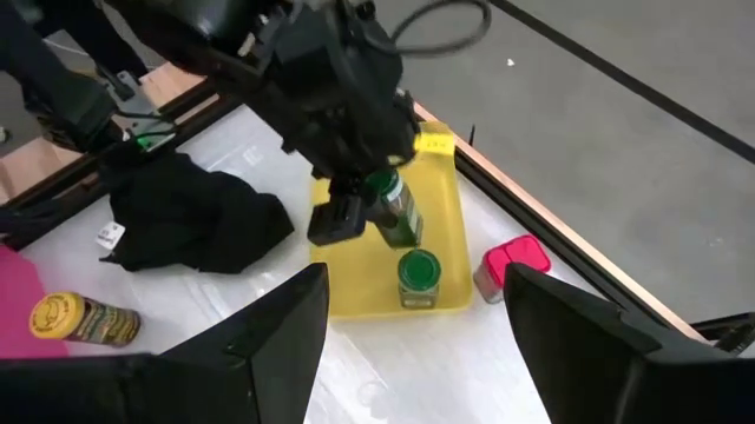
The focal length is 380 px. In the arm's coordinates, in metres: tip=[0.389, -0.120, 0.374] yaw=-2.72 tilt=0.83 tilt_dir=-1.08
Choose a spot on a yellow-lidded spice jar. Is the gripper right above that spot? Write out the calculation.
Yellow-lidded spice jar: pixel (74, 318)
Where the gripper would land: (419, 376)
Error right in the picture ≈ -0.354 m
Error up in the picture ≈ 0.048 m
Picture right, in the arm's axes = (cos(yaw), sin(yaw)) = (cos(-2.72), sin(-2.72)) = (-0.912, -0.409)
Picture up, in the arm's axes = (-sin(yaw), cos(yaw)) = (0.409, -0.912)
Move = error right × picture right + error up × picture up = -0.354 × (-0.912, -0.409) + 0.048 × (0.409, -0.912) = (0.342, 0.101) m
New position = tip + move = (0.389, -0.120) + (0.342, 0.101) = (0.731, -0.019) m
Distance to move = √(0.342² + 0.101²) = 0.357 m
Lined up (within 0.02 m)? 0.357 ≥ 0.02, so no
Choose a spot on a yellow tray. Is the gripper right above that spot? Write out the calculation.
Yellow tray: pixel (360, 259)
Where the gripper would land: (419, 376)
Error right in the picture ≈ -0.073 m
Error up in the picture ≈ 0.145 m
Picture right, in the arm's axes = (cos(yaw), sin(yaw)) = (cos(-2.72), sin(-2.72)) = (-0.912, -0.409)
Picture up, in the arm's axes = (-sin(yaw), cos(yaw)) = (0.409, -0.912)
Move = error right × picture right + error up × picture up = -0.073 × (-0.912, -0.409) + 0.145 × (0.409, -0.912) = (0.126, -0.102) m
New position = tip + move = (0.389, -0.120) + (0.126, -0.102) = (0.515, -0.222) m
Distance to move = √(0.126² + (-0.102)²) = 0.162 m
Lined up (within 0.02 m)? 0.162 ≥ 0.02, so no
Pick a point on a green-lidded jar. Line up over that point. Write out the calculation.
Green-lidded jar: pixel (418, 264)
Where the gripper would land: (419, 376)
Error right in the picture ≈ 0.002 m
Error up in the picture ≈ 0.098 m
Picture right, in the arm's axes = (cos(yaw), sin(yaw)) = (cos(-2.72), sin(-2.72)) = (-0.912, -0.409)
Picture up, in the arm's axes = (-sin(yaw), cos(yaw)) = (0.409, -0.912)
Move = error right × picture right + error up × picture up = 0.002 × (-0.912, -0.409) + 0.098 × (0.409, -0.912) = (0.038, -0.090) m
New position = tip + move = (0.389, -0.120) + (0.038, -0.090) = (0.427, -0.210) m
Distance to move = √(0.038² + (-0.090)²) = 0.098 m
Already lined up (within 0.02 m)? 0.098 ≥ 0.02, so no
